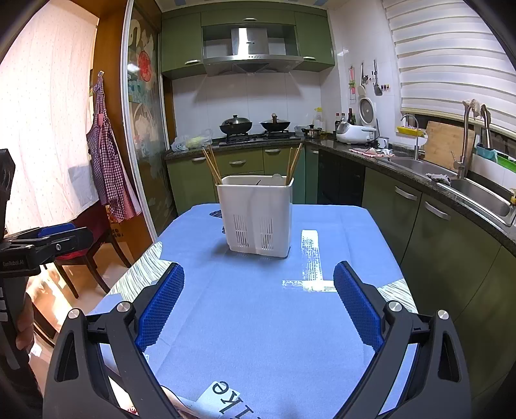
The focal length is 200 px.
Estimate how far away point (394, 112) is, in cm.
109.5
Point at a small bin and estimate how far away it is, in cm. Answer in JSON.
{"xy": [255, 204], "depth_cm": 35.8}
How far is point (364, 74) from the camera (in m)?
1.259
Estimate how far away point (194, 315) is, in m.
0.279
